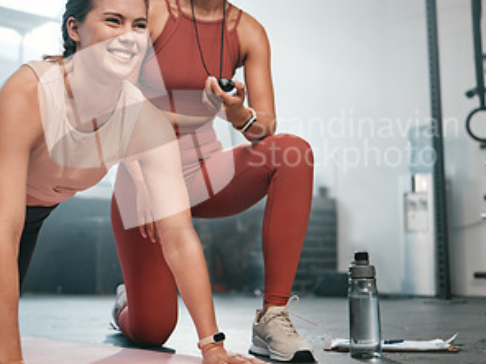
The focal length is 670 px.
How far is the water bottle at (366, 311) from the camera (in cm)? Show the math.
Edge pixels: (364, 251), (366, 358)
True size ≈ 28.1 cm
Apparent size = sqrt((366 - 364)^2 + (358 - 251)^2) = 107 px
Distance = focal length * true size / apparent size = 670 * 28.1 / 107 = 176.0 cm
